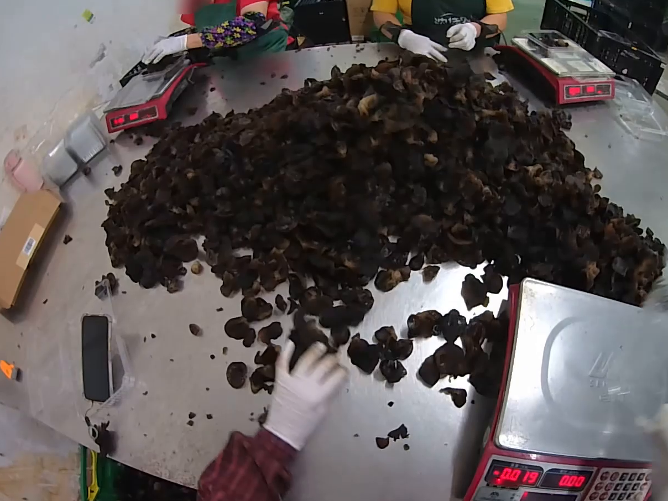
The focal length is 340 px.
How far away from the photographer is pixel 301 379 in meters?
0.428

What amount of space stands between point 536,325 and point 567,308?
56mm

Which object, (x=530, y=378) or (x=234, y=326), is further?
(x=234, y=326)

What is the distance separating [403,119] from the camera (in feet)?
1.644

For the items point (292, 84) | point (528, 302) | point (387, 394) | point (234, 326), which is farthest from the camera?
point (292, 84)

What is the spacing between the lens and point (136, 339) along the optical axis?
0.557 m

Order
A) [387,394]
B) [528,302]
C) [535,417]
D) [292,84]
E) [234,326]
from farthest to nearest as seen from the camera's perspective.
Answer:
1. [292,84]
2. [234,326]
3. [387,394]
4. [528,302]
5. [535,417]

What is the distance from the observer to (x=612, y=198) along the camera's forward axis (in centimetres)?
65.0

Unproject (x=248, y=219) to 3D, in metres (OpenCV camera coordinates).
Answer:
(-0.161, -0.059, 0.621)

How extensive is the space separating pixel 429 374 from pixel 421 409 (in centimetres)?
5.2

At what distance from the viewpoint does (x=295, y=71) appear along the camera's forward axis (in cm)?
101.3

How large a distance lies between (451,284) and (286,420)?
0.330 meters

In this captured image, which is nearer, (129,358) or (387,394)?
(387,394)

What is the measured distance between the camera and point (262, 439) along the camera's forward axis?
1.249ft

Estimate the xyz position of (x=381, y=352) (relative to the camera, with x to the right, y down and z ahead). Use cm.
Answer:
(6.6, 14.6, 46.6)

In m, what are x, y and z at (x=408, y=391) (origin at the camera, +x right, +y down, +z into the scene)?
(0.103, 0.200, 0.446)

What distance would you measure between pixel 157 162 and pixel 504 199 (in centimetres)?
75.1

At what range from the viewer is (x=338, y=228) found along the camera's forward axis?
56.6 centimetres

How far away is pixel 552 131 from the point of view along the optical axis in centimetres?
65.1

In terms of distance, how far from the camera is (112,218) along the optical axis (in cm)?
76.0

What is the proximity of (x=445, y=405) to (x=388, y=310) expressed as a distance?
0.172 meters

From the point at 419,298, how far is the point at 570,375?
264mm
